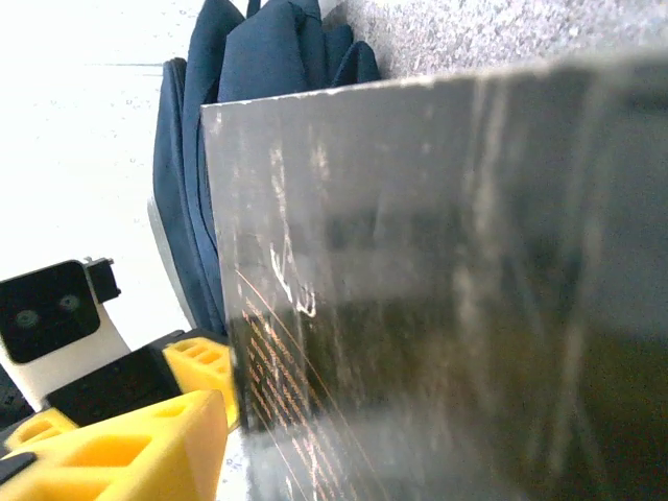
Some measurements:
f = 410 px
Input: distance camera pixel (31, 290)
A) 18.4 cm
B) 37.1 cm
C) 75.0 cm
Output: A) 18.4 cm
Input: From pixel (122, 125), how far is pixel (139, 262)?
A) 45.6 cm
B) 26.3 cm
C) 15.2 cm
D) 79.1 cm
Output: B) 26.3 cm
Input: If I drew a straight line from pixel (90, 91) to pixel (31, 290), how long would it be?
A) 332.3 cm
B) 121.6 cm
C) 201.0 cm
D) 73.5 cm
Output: D) 73.5 cm
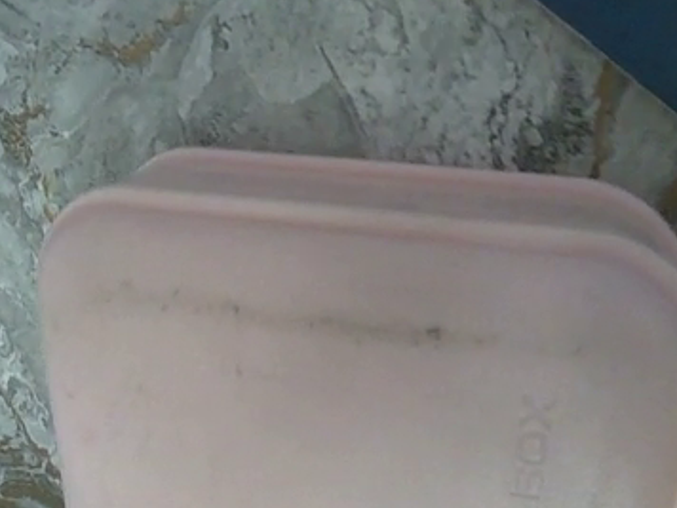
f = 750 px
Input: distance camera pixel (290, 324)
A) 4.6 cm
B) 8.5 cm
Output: B) 8.5 cm
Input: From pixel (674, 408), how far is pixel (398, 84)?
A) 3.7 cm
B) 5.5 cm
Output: B) 5.5 cm
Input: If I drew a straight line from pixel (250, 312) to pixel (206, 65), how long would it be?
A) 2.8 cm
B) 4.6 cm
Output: B) 4.6 cm
